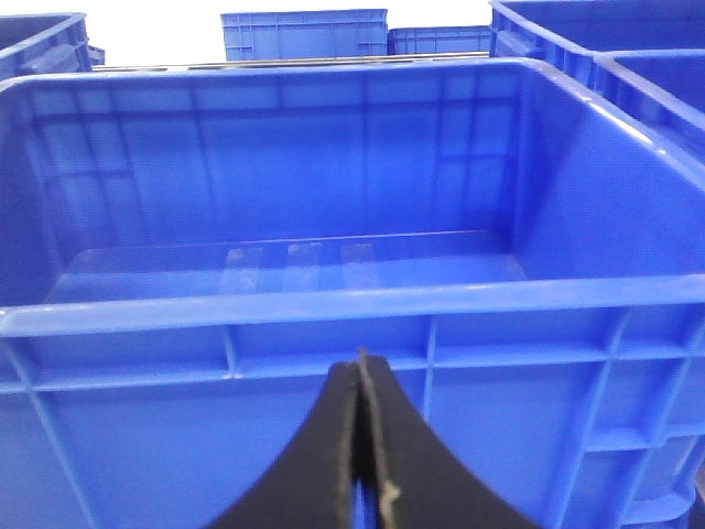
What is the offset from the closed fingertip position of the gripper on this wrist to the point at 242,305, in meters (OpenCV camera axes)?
(-0.035, -0.016, 0.047)

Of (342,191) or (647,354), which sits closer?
(647,354)

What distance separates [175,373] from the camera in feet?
0.581

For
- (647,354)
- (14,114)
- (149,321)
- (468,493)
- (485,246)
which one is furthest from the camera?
(485,246)

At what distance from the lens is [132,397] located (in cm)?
18.6

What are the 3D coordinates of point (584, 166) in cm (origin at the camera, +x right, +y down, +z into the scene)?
(14.4, -5.5, 34.4)

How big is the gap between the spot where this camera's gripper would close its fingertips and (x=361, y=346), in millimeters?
62

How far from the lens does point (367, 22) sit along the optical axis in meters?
1.213

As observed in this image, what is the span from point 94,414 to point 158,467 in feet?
0.115

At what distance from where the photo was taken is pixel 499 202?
48.9cm

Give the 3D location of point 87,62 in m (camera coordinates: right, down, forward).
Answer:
(-0.330, -0.234, 0.667)

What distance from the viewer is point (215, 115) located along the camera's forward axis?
1.426 ft

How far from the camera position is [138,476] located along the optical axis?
0.208 metres

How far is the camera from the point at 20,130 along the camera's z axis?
1.355ft

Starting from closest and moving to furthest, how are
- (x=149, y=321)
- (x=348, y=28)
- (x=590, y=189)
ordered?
(x=149, y=321), (x=590, y=189), (x=348, y=28)

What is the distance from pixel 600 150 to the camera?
1.063ft

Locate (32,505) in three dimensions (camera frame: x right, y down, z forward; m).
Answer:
(-0.126, 0.098, 0.211)

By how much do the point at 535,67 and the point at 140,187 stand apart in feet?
1.105

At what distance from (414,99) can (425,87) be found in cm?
1.3

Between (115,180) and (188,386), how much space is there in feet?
1.083

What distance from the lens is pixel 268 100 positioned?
431mm

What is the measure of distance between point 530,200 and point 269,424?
30.9 centimetres

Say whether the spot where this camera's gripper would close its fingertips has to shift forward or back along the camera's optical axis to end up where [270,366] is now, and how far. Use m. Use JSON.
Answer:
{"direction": "forward", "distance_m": 0.061}

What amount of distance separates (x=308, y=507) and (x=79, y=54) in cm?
71.6

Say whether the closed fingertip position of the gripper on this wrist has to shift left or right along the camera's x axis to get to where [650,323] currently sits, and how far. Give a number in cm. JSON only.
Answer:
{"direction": "right", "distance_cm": 9.6}

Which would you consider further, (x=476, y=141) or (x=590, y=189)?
(x=476, y=141)

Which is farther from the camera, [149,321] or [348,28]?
[348,28]
